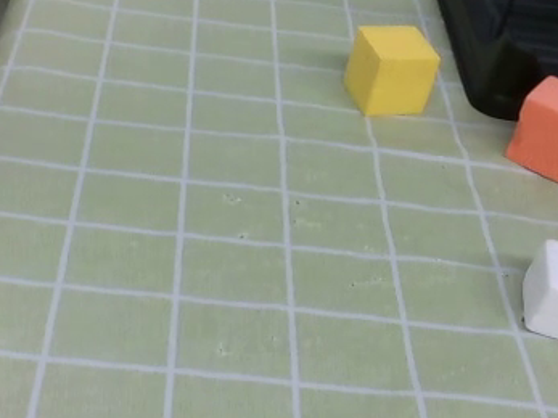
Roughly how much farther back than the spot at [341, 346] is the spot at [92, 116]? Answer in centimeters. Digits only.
10.7
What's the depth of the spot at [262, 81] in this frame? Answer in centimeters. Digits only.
57.4
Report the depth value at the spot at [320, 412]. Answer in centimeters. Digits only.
37.8
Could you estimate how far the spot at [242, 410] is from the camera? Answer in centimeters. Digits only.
37.2
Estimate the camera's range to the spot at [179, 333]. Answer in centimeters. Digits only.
39.8
